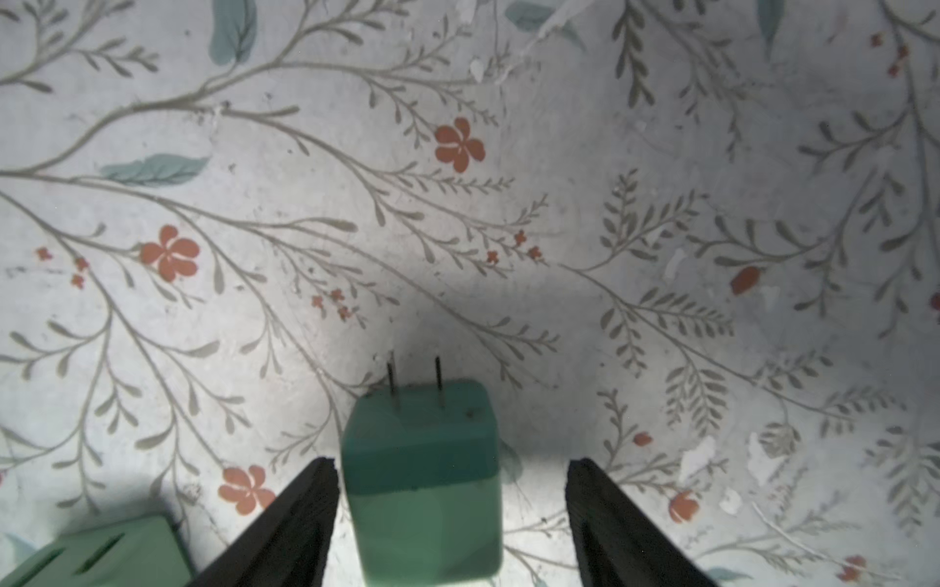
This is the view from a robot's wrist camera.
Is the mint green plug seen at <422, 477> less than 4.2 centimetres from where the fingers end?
Yes
